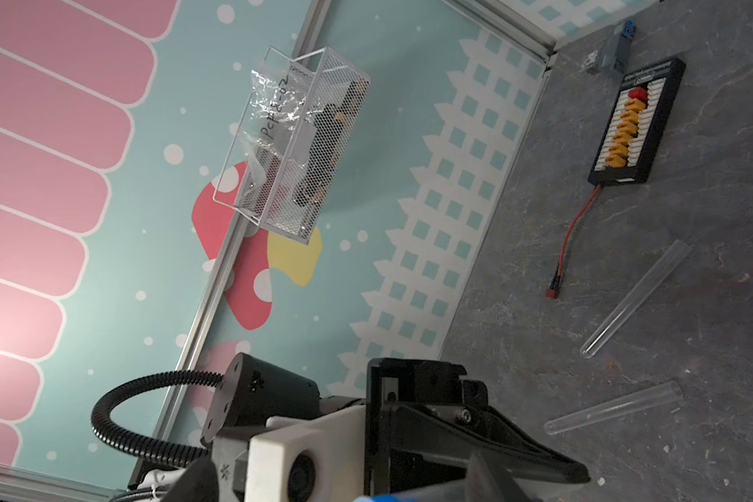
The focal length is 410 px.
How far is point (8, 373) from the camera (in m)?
0.665
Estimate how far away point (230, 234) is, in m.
0.696
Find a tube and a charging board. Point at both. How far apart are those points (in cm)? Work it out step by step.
Tube: pixel (680, 249), depth ≈ 41.2 cm
Charging board: pixel (623, 161), depth ≈ 50.0 cm
Offset across the image ≈ 10.3 cm
Depth offset = 50.0 - 41.2 = 8.8 cm
Straight-line distance = √(offset across the image² + depth offset²) = √(10.3² + 8.8²) = 13.5 cm
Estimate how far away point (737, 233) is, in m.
0.377
